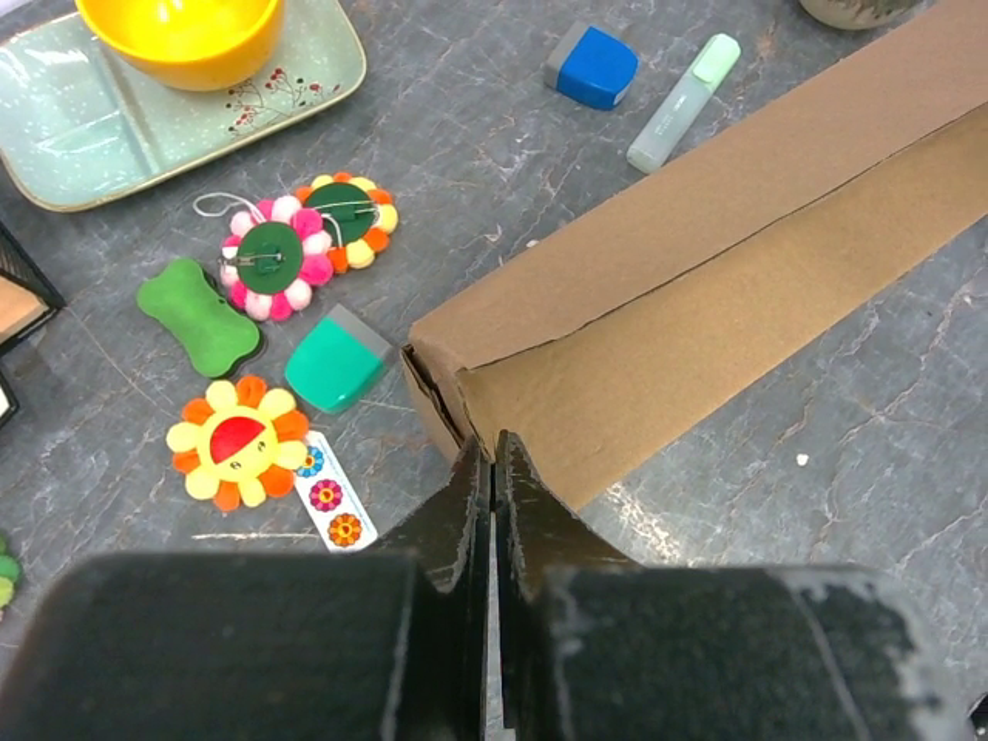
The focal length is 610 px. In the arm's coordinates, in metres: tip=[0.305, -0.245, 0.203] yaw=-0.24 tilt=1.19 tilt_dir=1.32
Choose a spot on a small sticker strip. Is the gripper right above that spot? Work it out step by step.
Small sticker strip: at (345, 525)
Where the gripper would land: (490, 511)
Offset right in the image ≈ -0.078 m
Offset up in the image ≈ -0.008 m
Image right, in the arm's axes = (cos(yaw), sin(yaw)) = (cos(-0.24), sin(-0.24)) = (0.971, -0.238)
Image up, in the arm's axes = (-sin(yaw), cos(yaw)) = (0.238, 0.971)
Move = offset right × image right + offset up × image up = -0.078 × (0.971, -0.238) + (-0.008) × (0.238, 0.971) = (-0.078, 0.011) m
Goal = tip + move = (0.305, -0.245) + (-0.078, 0.011) = (0.227, -0.234) m
Length of the move = √((-0.078)² + 0.011²) = 0.079 m
Lined up (within 0.02 m)? 0.079 ≥ 0.02, so no
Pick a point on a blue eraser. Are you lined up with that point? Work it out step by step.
Blue eraser: at (592, 68)
Where the gripper would land: (490, 511)
Offset right in the image ≈ 0.062 m
Offset up in the image ≈ 0.276 m
Image right, in the arm's axes = (cos(yaw), sin(yaw)) = (cos(-0.24), sin(-0.24)) = (0.971, -0.238)
Image up, in the arm's axes = (-sin(yaw), cos(yaw)) = (0.238, 0.971)
Move = offset right × image right + offset up × image up = 0.062 × (0.971, -0.238) + 0.276 × (0.238, 0.971) = (0.126, 0.253) m
Goal = tip + move = (0.305, -0.245) + (0.126, 0.253) = (0.431, 0.008) m
Length of the move = √(0.126² + 0.253²) = 0.283 m
Lined up (within 0.02 m)? 0.283 ≥ 0.02, so no
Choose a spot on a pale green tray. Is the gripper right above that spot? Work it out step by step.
Pale green tray: at (94, 131)
Where the gripper would land: (490, 511)
Offset right in the image ≈ -0.246 m
Offset up in the image ≈ 0.225 m
Image right, in the arm's axes = (cos(yaw), sin(yaw)) = (cos(-0.24), sin(-0.24)) = (0.971, -0.238)
Image up, in the arm's axes = (-sin(yaw), cos(yaw)) = (0.238, 0.971)
Move = offset right × image right + offset up × image up = -0.246 × (0.971, -0.238) + 0.225 × (0.238, 0.971) = (-0.185, 0.277) m
Goal = tip + move = (0.305, -0.245) + (-0.185, 0.277) = (0.120, 0.032) m
Length of the move = √((-0.185)² + 0.277²) = 0.333 m
Lined up (within 0.02 m)? 0.333 ≥ 0.02, so no
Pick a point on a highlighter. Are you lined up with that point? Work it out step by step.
Highlighter: at (653, 145)
Where the gripper would land: (490, 511)
Offset right in the image ≈ 0.101 m
Offset up in the image ≈ 0.226 m
Image right, in the arm's axes = (cos(yaw), sin(yaw)) = (cos(-0.24), sin(-0.24)) = (0.971, -0.238)
Image up, in the arm's axes = (-sin(yaw), cos(yaw)) = (0.238, 0.971)
Move = offset right × image right + offset up × image up = 0.101 × (0.971, -0.238) + 0.226 × (0.238, 0.971) = (0.152, 0.195) m
Goal = tip + move = (0.305, -0.245) + (0.152, 0.195) = (0.457, -0.050) m
Length of the move = √(0.152² + 0.195²) = 0.247 m
Lined up (within 0.02 m)? 0.247 ≥ 0.02, so no
